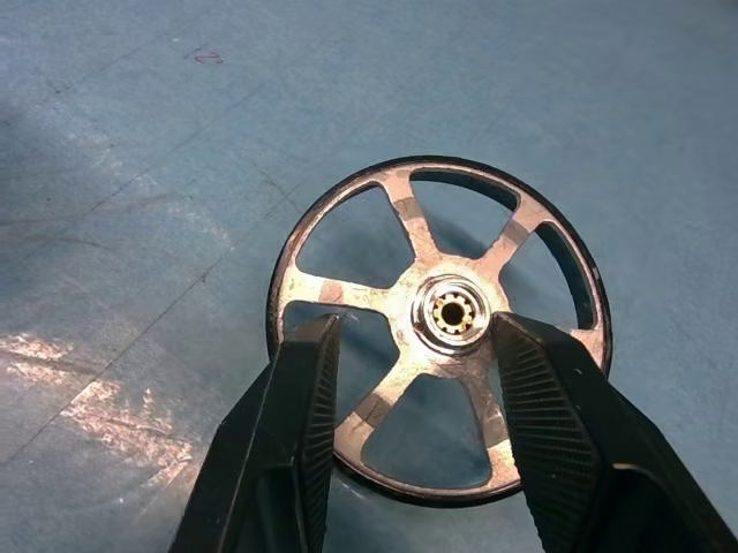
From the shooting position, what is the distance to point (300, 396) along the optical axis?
69mm

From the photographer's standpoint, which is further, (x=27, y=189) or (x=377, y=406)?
(x=27, y=189)

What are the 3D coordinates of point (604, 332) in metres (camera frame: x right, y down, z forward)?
(0.053, 0.012, 0.101)

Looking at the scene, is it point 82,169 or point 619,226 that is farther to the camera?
point 619,226

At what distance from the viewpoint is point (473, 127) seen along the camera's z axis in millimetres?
197

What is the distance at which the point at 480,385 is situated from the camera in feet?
0.328

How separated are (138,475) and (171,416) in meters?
0.014

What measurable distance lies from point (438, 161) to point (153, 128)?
10.0 cm

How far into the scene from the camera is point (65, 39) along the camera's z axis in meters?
0.161

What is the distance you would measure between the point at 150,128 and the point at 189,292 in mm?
63

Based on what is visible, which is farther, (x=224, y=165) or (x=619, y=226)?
(x=619, y=226)

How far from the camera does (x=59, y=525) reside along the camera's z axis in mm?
96

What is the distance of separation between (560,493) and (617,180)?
6.99 inches

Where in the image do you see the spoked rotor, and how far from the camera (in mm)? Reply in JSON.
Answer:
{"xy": [438, 327], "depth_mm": 108}

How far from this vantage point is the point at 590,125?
0.726ft

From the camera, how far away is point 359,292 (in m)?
0.113

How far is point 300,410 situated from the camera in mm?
67

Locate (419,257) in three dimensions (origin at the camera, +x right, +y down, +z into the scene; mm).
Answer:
(13, -5, 106)
